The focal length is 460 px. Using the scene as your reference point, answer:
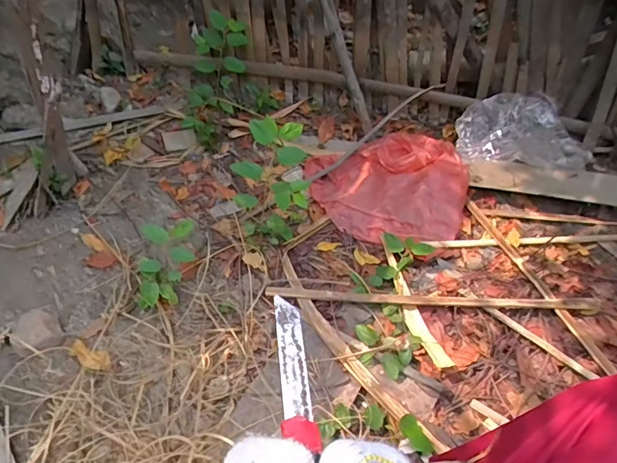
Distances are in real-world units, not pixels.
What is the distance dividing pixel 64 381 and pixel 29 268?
0.883 feet

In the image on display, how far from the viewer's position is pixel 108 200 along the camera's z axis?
108.1cm

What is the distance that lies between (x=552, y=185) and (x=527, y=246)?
19.0 centimetres

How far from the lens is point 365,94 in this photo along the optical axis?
132.5 centimetres

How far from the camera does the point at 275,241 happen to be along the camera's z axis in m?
1.045

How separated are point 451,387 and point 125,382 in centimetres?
58.6

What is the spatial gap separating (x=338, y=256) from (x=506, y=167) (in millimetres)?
479

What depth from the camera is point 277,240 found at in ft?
3.433

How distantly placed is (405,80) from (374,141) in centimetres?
21.0

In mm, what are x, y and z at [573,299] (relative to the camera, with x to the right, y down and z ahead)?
(564, 144, 973)

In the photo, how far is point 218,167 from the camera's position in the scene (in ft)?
4.019

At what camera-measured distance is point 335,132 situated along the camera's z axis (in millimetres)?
1308

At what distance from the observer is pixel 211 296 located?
943 mm

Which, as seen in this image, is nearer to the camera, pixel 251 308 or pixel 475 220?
pixel 251 308

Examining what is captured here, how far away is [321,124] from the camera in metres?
1.331

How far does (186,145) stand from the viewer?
1.250 meters

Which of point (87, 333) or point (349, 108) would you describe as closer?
point (87, 333)

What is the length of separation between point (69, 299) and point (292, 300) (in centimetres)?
44.2

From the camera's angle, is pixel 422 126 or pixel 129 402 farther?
pixel 422 126

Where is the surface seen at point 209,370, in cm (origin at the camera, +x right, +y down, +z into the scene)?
(-16.9, 23.9, 78.4)

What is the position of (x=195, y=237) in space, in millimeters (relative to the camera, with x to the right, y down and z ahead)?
(-261, 13, 1055)

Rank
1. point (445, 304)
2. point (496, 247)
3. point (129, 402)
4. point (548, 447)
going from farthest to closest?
1. point (496, 247)
2. point (445, 304)
3. point (129, 402)
4. point (548, 447)

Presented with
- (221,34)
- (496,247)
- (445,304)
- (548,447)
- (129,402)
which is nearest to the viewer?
(548,447)
